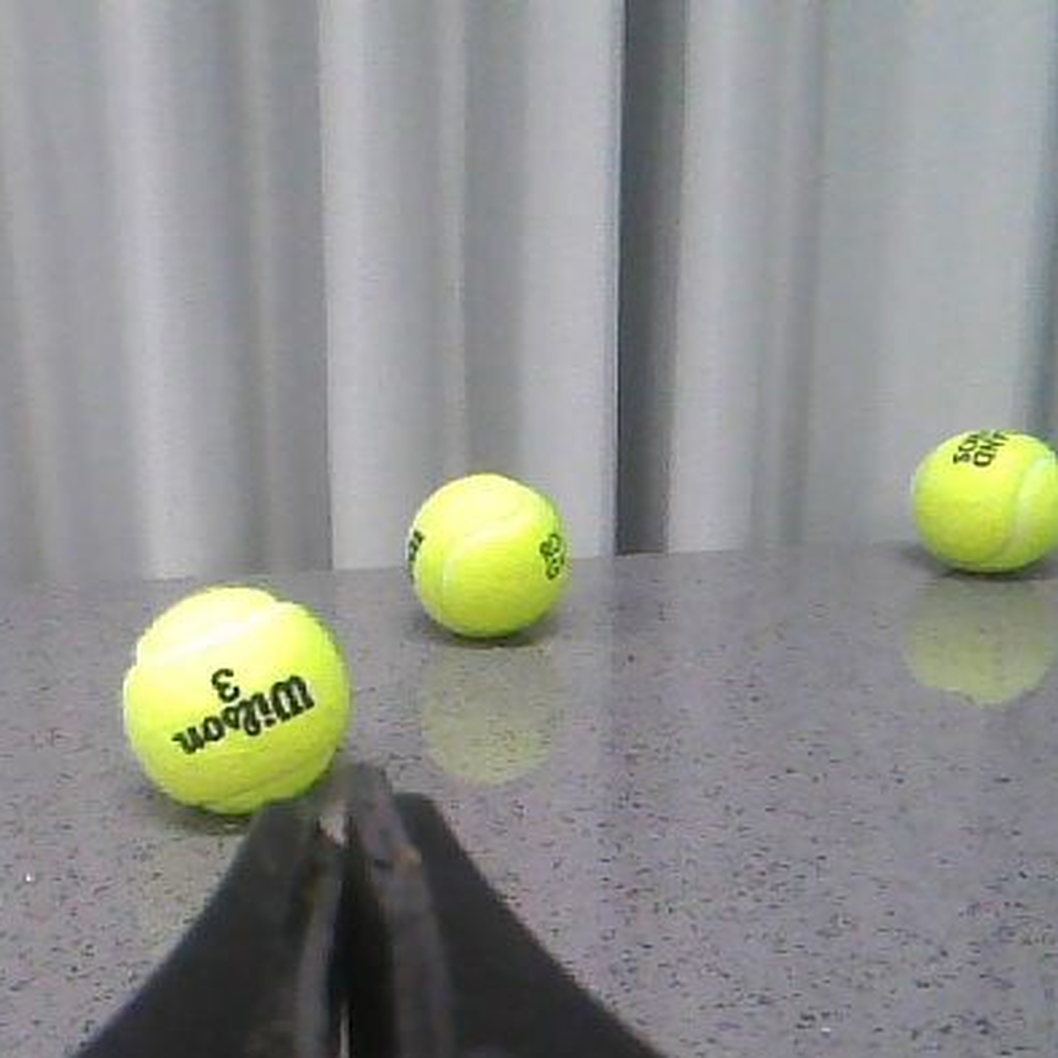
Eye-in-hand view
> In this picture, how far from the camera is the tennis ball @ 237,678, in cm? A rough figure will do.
37
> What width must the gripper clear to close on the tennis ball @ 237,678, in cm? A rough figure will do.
6
